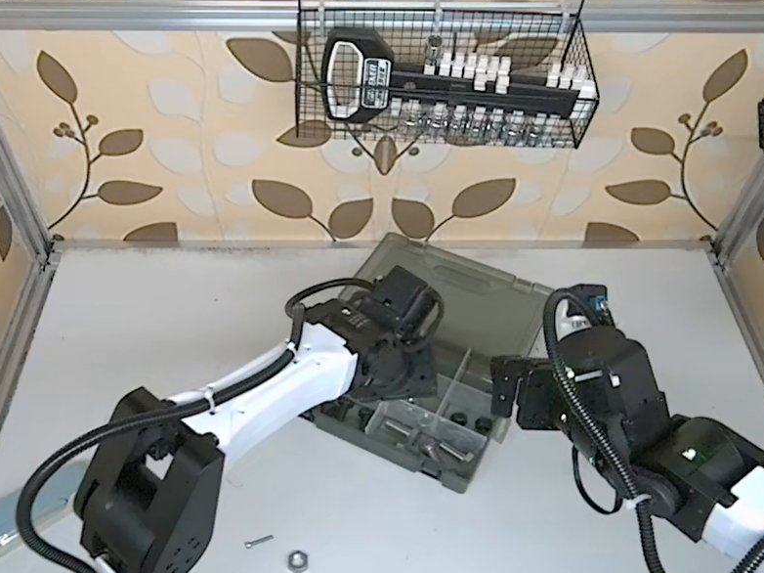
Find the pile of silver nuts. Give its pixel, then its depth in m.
(297, 560), 0.886 m
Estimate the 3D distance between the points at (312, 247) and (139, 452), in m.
0.728
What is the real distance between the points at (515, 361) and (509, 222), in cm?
57.7
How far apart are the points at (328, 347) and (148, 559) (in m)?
0.230
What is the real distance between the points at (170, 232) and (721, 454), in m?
0.954
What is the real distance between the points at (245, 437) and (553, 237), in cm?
86.1
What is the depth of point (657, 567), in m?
0.512
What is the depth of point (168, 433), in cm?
54.6
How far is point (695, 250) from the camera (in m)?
1.228
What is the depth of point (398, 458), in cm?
95.2
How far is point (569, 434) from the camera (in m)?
0.641
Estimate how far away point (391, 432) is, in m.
0.994
